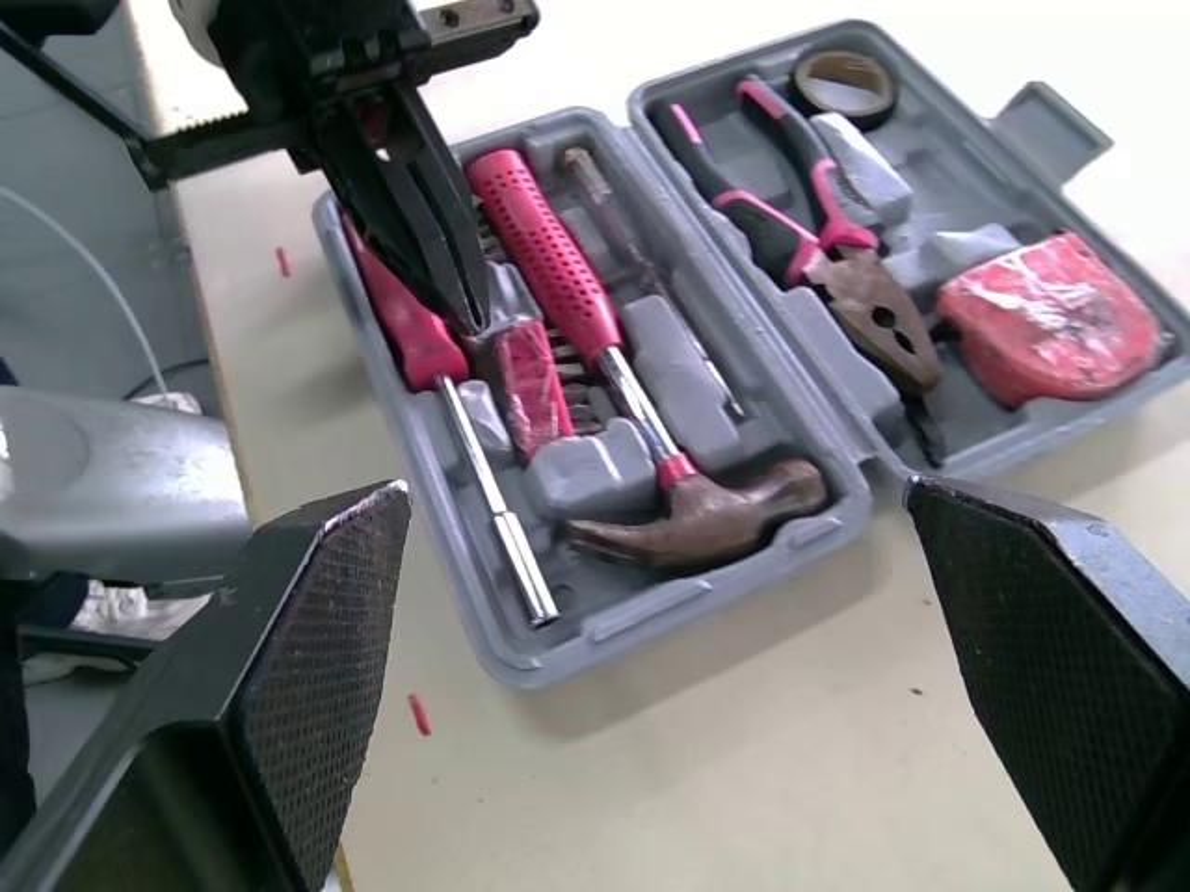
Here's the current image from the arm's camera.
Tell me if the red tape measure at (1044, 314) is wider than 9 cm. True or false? false
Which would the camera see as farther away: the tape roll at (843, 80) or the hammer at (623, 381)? the tape roll
